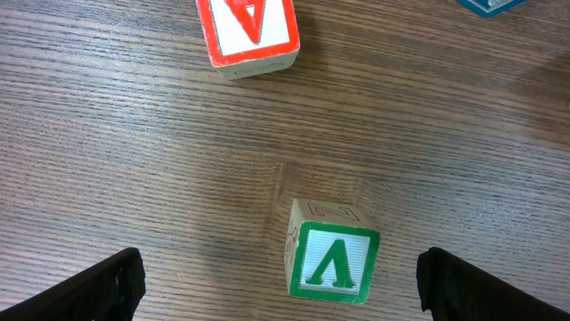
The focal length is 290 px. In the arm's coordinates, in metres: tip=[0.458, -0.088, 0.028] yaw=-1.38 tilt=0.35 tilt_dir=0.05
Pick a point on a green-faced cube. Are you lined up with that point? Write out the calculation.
Green-faced cube: at (333, 235)
Where the gripper would land: (279, 228)
Error right in the image ≈ 0.018 m
Error up in the image ≈ 0.008 m (as if seen from straight overhead; perspective puts the point's pixel below the landing spot)
Image right, in the arm's axes = (cos(yaw), sin(yaw)) = (cos(-1.38), sin(-1.38)) = (0.190, -0.982)
Image up, in the arm's axes = (-sin(yaw), cos(yaw)) = (0.982, 0.190)
Move = error right × image right + error up × image up = 0.018 × (0.190, -0.982) + 0.008 × (0.982, 0.190) = (0.011, -0.016) m
Target = tip + move = (0.458, -0.088) + (0.011, -0.016) = (0.469, -0.104) m
Length of the move = √(0.011² + (-0.016)²) = 0.019 m
Lined up (within 0.02 m)? 0.019 < 0.02, so yes
